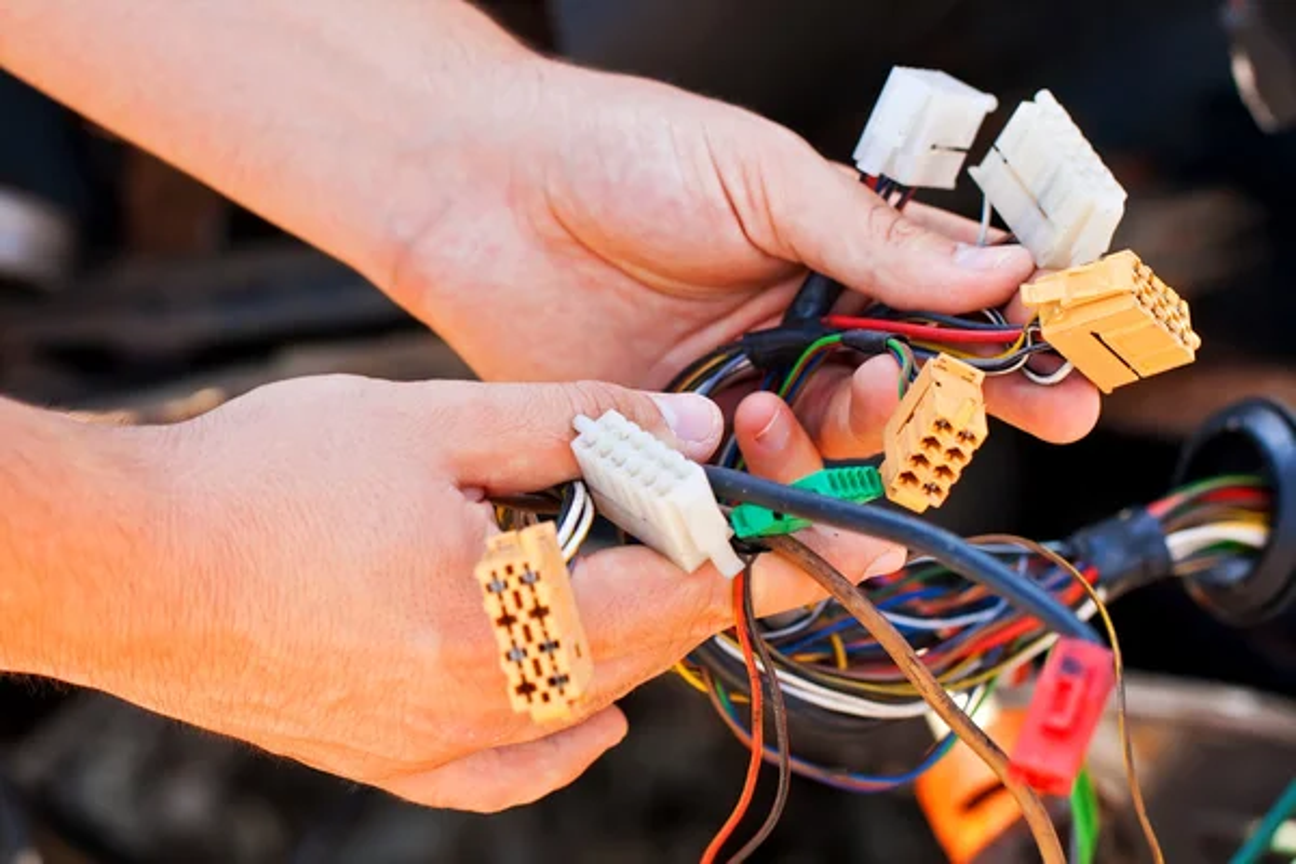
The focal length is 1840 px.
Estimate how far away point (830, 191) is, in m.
0.566
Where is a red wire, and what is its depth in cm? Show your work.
Location: (927, 331)
Opposite edges: (824, 320), (1018, 338)
Apparent size = √((1018 − 824)² + (338 − 320)²) = 195 px
Physical size ≈ 5.5 cm
Distance from the camera = focal length × physical size ÷ apparent size = 1840 × 5.5 ÷ 195 = 51.9 cm
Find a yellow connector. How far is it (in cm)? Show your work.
Location: (534, 621)
Opposite edges: (515, 532), (556, 718)
Apparent size = √((556 − 515)² + (718 − 532)²) = 190 px
Physical size ≈ 4.6 cm
Distance from the camera = focal length × physical size ÷ apparent size = 1840 × 4.6 ÷ 190 = 44.5 cm
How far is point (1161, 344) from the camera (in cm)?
48.2
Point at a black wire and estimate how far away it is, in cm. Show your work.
Location: (906, 538)
Opposite edges: (707, 465), (1100, 642)
Apparent size = √((1100 − 707)² + (642 − 465)²) = 431 px
Physical size ≈ 10.4 cm
Distance from the camera = focal length × physical size ÷ apparent size = 1840 × 10.4 ÷ 431 = 44.4 cm
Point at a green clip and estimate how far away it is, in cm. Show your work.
Location: (815, 482)
Opposite edges: (735, 530), (878, 474)
Apparent size = √((878 − 735)² + (530 − 474)²) = 154 px
Physical size ≈ 4.0 cm
Distance from the camera = focal length × physical size ÷ apparent size = 1840 × 4.0 ÷ 154 = 47.8 cm
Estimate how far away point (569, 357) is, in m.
0.650
